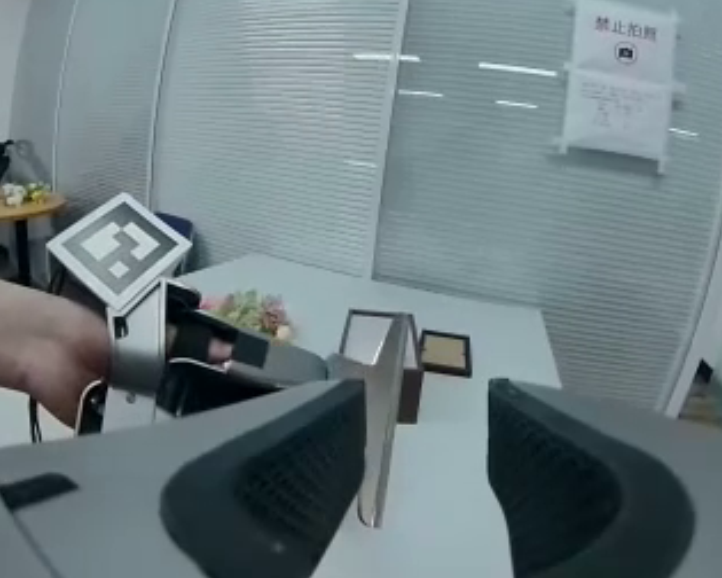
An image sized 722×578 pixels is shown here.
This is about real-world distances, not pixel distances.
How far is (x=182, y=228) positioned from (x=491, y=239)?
3.958ft

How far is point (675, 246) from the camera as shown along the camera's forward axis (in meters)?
0.770

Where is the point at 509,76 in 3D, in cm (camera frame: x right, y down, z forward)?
(41.8, -60.2, 80.7)

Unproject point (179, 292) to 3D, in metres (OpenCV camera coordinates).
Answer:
(-0.108, 0.005, 0.203)

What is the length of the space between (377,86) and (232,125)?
1.964 feet

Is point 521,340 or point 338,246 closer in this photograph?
point 521,340

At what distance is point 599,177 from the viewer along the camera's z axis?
31.56 inches

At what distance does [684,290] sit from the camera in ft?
2.608

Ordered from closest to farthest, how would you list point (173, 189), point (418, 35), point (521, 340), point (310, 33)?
point (521, 340) < point (418, 35) < point (310, 33) < point (173, 189)

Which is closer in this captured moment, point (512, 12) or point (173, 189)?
point (512, 12)

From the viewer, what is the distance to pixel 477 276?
102.9 cm

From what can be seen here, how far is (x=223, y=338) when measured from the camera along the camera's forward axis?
0.715 feet

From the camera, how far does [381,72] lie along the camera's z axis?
945 millimetres

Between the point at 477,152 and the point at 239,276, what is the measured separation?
801mm

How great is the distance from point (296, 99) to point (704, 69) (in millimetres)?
1330

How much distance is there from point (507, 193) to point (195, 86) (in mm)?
1294

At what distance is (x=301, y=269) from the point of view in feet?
3.843

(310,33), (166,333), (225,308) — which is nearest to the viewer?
(166,333)

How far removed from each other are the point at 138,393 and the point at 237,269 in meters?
0.963

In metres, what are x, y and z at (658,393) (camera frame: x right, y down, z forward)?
(0.970, 0.406, 0.918)

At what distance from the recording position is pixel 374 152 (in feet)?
3.387

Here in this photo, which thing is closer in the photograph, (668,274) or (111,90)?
(668,274)

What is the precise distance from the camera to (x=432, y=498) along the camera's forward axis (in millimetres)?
402
